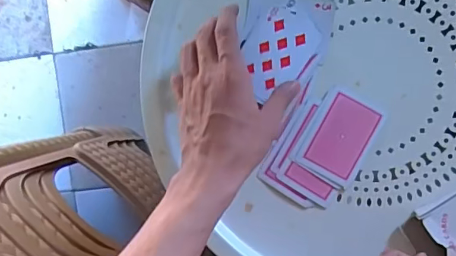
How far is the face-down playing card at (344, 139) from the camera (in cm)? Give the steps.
Opposite edges: (360, 100), (321, 175)
True size ≈ 8.5 cm
Apparent size = √((360 - 321)² + (175 - 100)²) = 85 px
Focal length ≈ 470 px
Distance = focal length · true size / apparent size = 470 · 8.5 / 85 = 47.0 cm
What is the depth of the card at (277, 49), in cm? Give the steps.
Opposite edges: (266, 10), (266, 100)
True size ≈ 8.9 cm
Apparent size = 100 - 10 = 90 px
Distance = focal length · true size / apparent size = 470 · 8.9 / 90 = 46.5 cm
